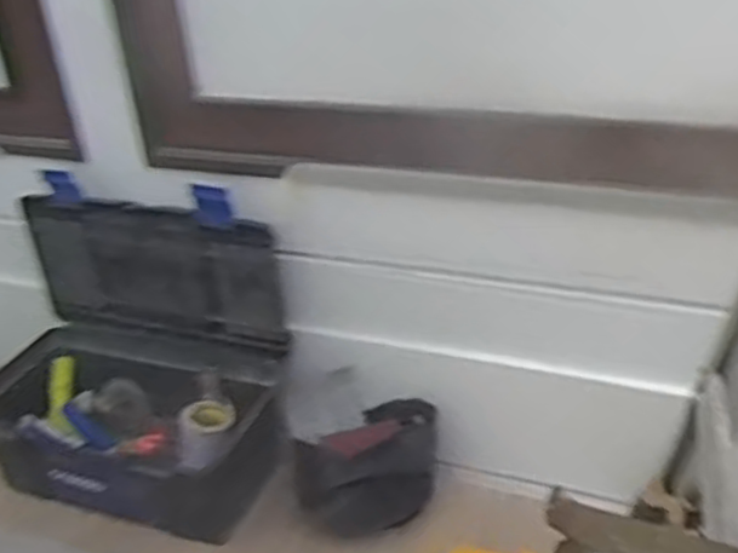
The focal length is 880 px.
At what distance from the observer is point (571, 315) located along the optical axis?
101.3 centimetres

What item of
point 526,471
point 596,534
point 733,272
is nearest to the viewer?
point 596,534

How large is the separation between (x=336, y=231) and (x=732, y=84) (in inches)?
18.45

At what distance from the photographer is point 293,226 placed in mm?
1082

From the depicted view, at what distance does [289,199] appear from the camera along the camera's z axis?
106.5 centimetres

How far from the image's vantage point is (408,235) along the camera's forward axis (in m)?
1.04

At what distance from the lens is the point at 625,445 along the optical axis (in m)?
1.08

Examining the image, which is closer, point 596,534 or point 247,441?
point 596,534

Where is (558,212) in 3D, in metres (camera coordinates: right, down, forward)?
(0.208, -0.071, 0.978)

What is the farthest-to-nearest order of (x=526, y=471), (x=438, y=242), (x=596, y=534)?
(x=526, y=471) → (x=438, y=242) → (x=596, y=534)

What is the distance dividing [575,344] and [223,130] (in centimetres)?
48.4

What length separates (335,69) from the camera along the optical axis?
98.2cm

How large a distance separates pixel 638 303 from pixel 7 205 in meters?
0.88

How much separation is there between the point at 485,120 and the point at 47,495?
780 mm

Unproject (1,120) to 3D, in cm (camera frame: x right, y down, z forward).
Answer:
(-51.0, -21.7, 122.1)

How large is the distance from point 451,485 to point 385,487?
0.12m

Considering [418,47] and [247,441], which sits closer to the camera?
[418,47]

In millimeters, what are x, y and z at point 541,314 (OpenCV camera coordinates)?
(199, 43, 1025)

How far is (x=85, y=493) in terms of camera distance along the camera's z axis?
1.16 meters

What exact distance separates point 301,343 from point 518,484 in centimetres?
33.0

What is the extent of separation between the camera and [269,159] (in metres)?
1.05

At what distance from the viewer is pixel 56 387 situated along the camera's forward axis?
127.6 centimetres
